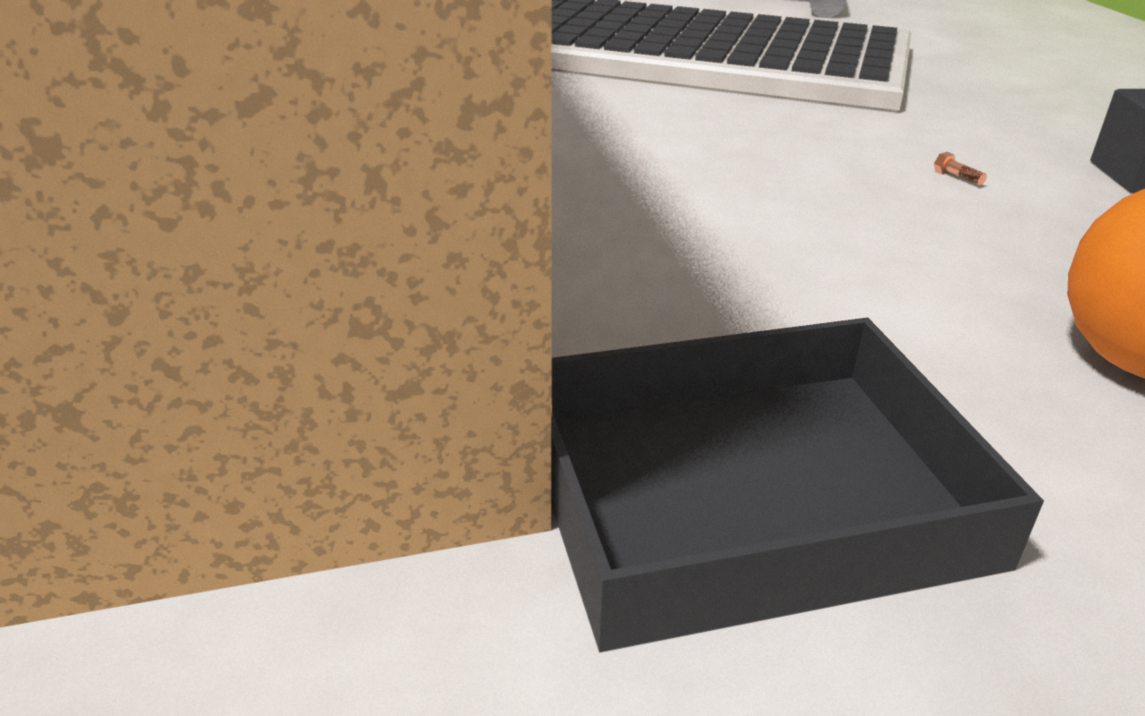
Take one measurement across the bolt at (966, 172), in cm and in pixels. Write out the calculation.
Physical size ~ 2.5 cm
Endpoints: (935, 159), (985, 180)
Size in pixels = sqrt((985 - 935)**2 + (180 - 159)**2) = 54 px
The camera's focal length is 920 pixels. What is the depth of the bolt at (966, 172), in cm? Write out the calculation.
Distance from the camera = focal length * physical size / size in pixels = 920 * 2.5 / 54 = 42.6 cm
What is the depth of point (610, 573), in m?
0.20
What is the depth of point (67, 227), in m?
0.17
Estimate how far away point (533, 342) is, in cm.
20.9
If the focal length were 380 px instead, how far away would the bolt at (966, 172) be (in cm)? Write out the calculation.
Distance from the camera = focal length * physical size / size in pixels = 380 * 2.5 / 54 = 17.6 cm
